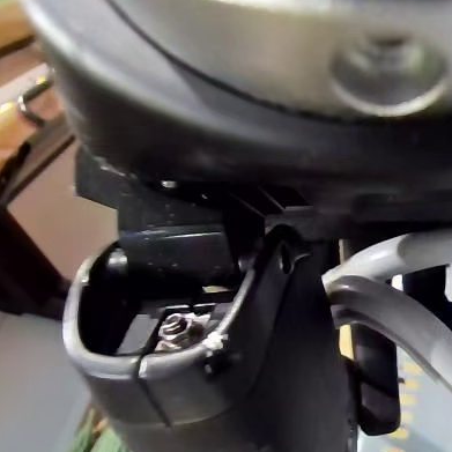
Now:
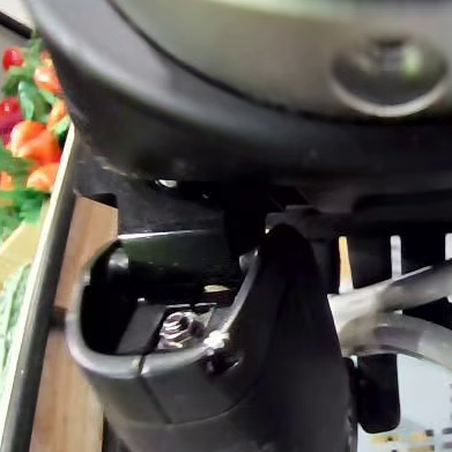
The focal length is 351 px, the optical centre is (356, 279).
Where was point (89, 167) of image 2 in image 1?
on the gripper
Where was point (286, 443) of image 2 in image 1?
on the gripper
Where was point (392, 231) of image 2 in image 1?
on the gripper
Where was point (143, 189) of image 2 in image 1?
on the gripper
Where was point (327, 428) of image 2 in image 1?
on the gripper
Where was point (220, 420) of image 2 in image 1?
on the gripper
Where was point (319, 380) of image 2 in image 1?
on the gripper
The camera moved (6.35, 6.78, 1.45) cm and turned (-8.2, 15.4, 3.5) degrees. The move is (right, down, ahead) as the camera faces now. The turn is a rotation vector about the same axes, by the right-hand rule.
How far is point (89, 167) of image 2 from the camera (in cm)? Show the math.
Same point in image 1: it moves with the camera, so can't triangulate
Depth ≈ 6.6 cm
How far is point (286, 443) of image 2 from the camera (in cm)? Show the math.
Same point in image 1: it moves with the camera, so can't triangulate
Depth ≈ 6.3 cm
